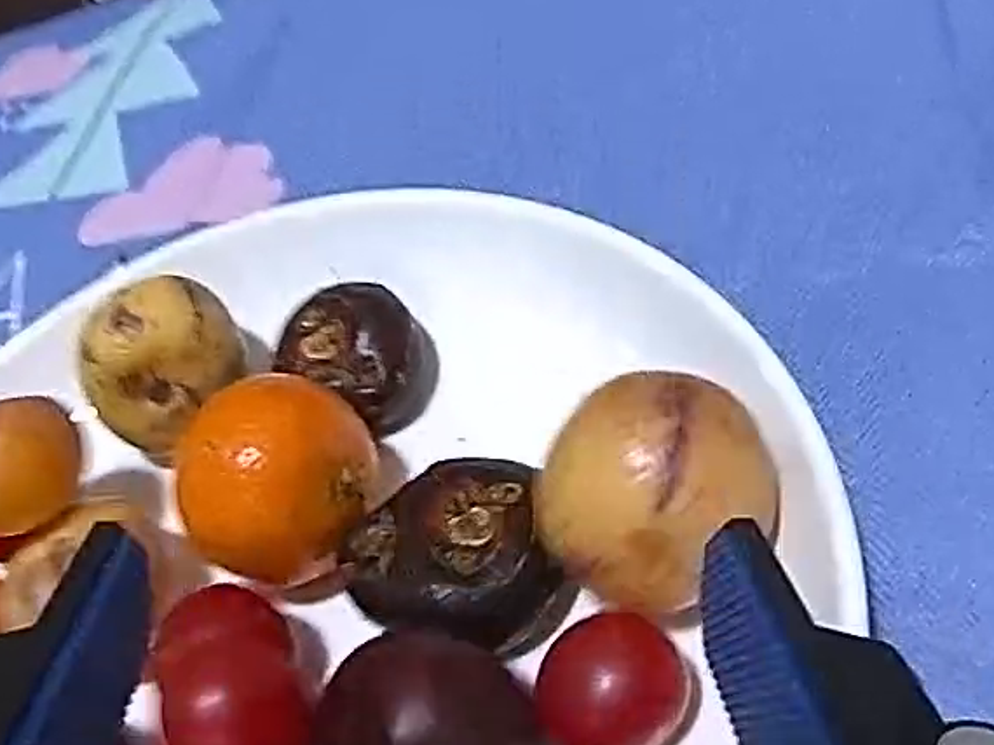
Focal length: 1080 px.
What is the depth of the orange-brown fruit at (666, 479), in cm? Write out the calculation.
Actual size ≈ 4.3 cm
Endpoints: (565, 567), (749, 408)
Size in pixels = sqrt((749 - 565)^2 + (567 - 408)^2) = 243 px
Distance from the camera = focal length * actual size / size in pixels = 1080 * 4.3 / 243 = 19.1 cm
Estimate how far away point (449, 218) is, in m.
0.271
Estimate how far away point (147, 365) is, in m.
0.255
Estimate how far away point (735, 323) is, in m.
0.213
